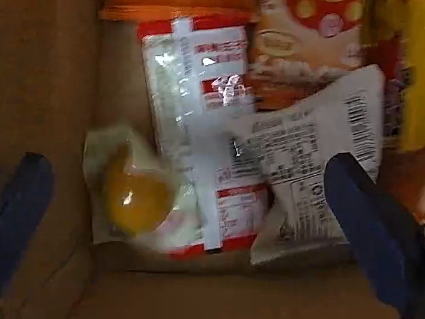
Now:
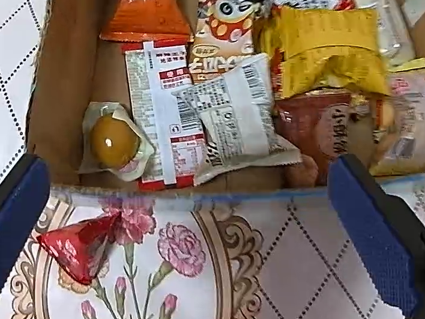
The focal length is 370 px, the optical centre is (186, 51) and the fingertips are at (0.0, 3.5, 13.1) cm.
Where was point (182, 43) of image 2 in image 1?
[239, 24]
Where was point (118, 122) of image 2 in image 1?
[140, 174]
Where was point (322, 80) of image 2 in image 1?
out of view
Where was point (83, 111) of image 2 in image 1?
[83, 141]
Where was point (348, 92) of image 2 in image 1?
out of view
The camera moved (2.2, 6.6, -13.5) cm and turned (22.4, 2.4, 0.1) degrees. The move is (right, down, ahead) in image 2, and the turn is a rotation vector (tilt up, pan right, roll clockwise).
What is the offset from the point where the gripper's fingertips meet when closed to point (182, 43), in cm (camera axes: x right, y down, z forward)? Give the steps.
Same point in image 1: (239, 24)
Lens distortion: small
Without the rotation = (239, 24) rotated by (-22.4, -2.4, -0.1) degrees = (225, 173)
Shift in y = 173 - 43 = 130 px
Pixels from centre = 173 - 51 = 122 px
Depth = (focal length * move down - pixels from centre * move ahead) / shift = (370 * 6.6 - 122 * (-13.5)) / 130 = (2442 - (-1647)) / 130 = 4089 / 130 = 31.5 cm
Right of the camera = (x - centre x) * depth / focal length = (182 - 186) * 31.5 / 370 = -0.3 cm
Down from the camera = (y - centre y) * depth / focal length = (43 - 51) * 31.5 / 370 = -0.7 cm
Offset = (right, down, depth) - fingertips = (-0.3, -0.7, 31.5) - (0.0, 3.5, 13.1) = (-0.3, -4.2, 18.4) cm
Between the fingers? no
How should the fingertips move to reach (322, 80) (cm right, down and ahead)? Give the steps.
Same point in image 1: out of view, so can't triangulate
Estimated depth ~ 26.2 cm
Right of the camera ~ 10.1 cm
Down from the camera ~ 2.2 cm
Offset = (right, down, depth) - fingertips = (10.1, 2.2, 26.2) - (0.0, 3.5, 13.1) = (10.1, -1.3, 13.1) cm
Between the fingers? no
